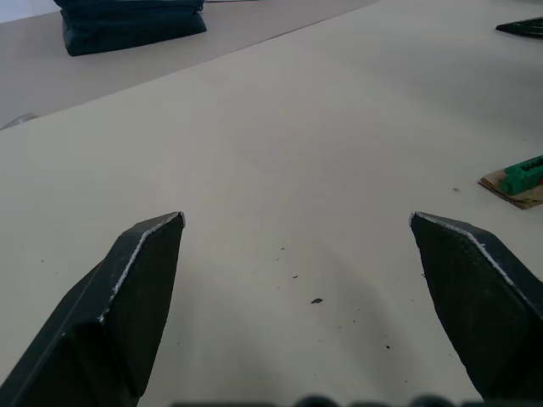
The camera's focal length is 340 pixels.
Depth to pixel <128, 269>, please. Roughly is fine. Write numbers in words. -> seven centimetres
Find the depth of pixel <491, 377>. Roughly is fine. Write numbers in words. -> seven centimetres
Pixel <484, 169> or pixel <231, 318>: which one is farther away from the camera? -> pixel <484, 169>
